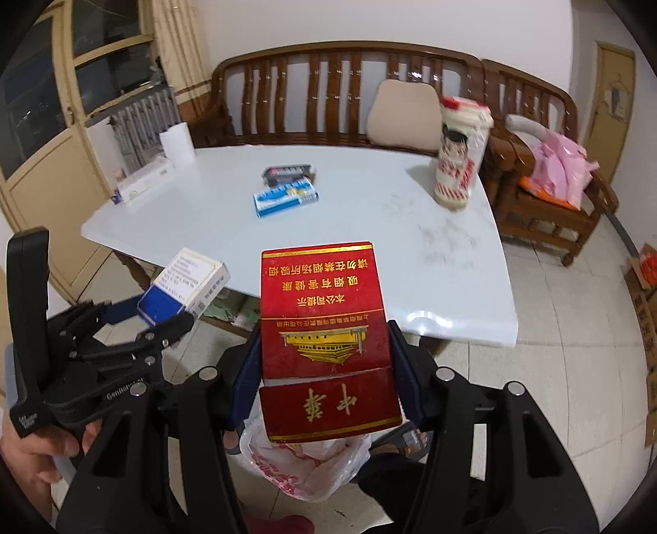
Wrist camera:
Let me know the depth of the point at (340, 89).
118.7 cm.
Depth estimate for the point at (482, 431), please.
54.2 cm.
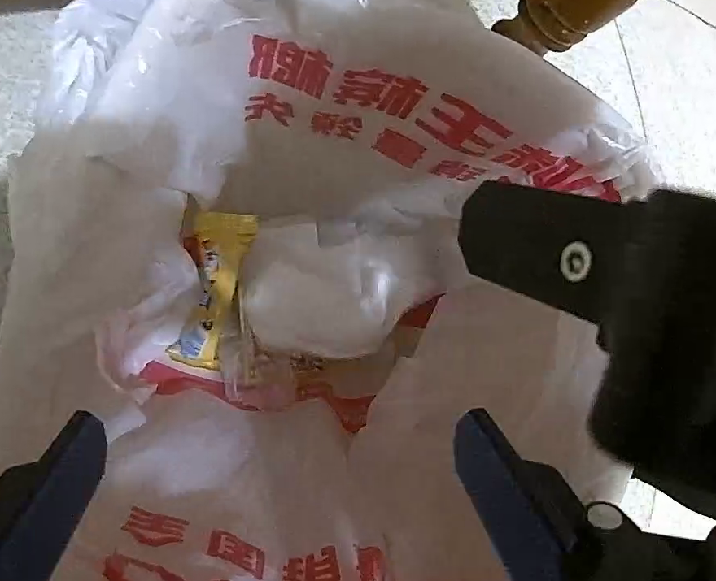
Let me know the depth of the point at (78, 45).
11.1 cm.
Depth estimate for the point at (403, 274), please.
33.1 cm.
